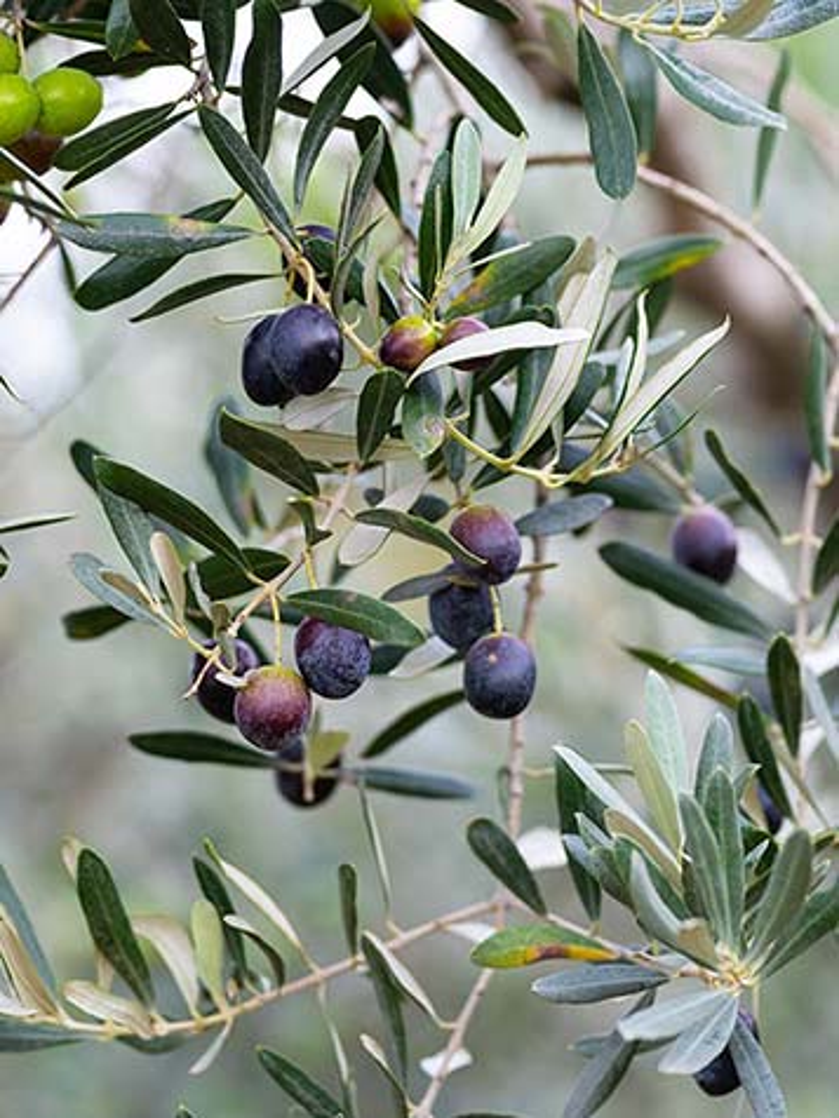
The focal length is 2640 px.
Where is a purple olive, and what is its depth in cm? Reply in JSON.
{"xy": [273, 708], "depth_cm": 59.9}
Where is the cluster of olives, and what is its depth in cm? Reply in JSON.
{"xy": [478, 616], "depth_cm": 67.0}
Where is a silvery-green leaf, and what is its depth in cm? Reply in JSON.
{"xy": [569, 355], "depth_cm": 63.4}
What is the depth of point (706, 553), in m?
0.839
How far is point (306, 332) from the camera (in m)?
0.587
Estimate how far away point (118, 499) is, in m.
0.611
